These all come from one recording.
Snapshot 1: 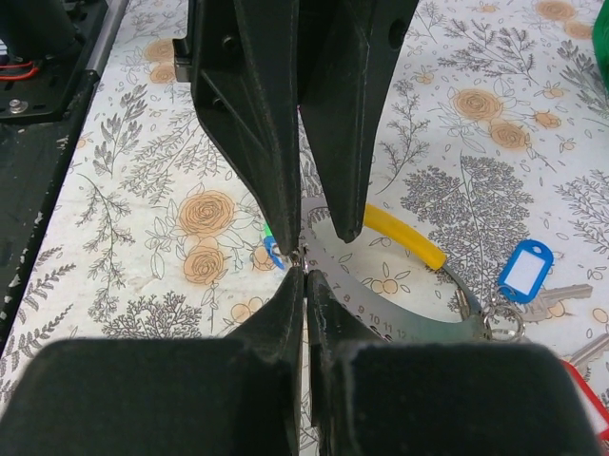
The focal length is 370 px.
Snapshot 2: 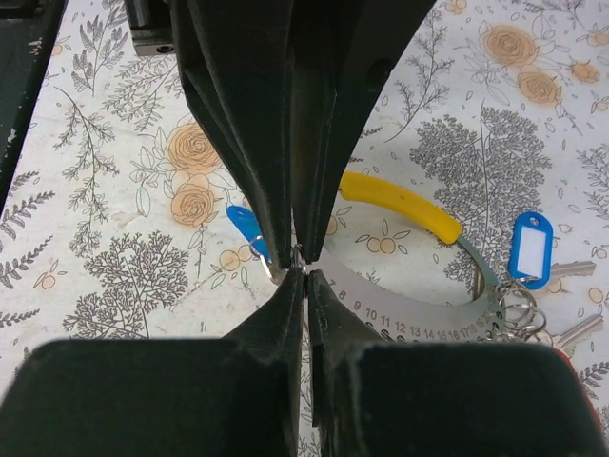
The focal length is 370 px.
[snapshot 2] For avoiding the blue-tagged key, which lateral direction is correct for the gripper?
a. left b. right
a
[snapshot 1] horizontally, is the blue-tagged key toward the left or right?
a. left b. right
b
